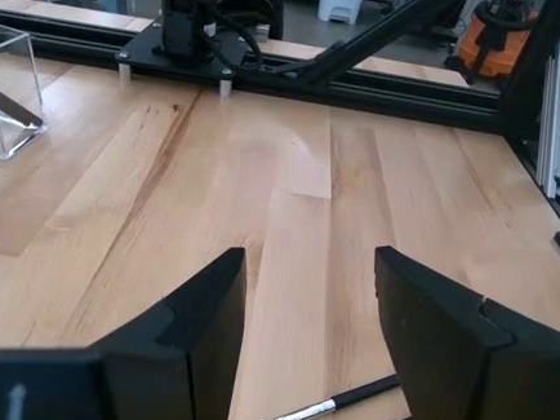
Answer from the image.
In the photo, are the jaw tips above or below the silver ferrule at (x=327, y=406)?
above
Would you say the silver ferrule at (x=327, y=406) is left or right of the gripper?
right
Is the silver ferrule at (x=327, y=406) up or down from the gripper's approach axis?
down
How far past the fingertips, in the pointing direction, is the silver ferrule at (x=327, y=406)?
5.4 centimetres
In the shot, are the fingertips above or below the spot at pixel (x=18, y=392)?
above
